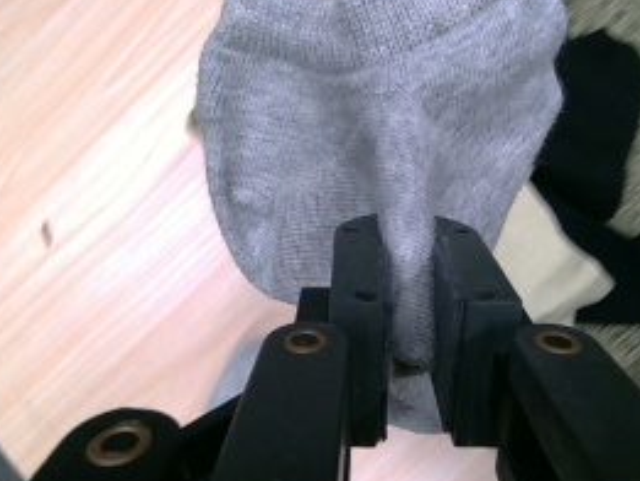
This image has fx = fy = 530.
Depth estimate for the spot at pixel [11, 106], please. 35.8 cm
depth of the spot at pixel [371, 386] 8.4 cm
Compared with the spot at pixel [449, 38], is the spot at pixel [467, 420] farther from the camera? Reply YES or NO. NO
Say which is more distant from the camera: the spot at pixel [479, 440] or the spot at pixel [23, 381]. the spot at pixel [23, 381]
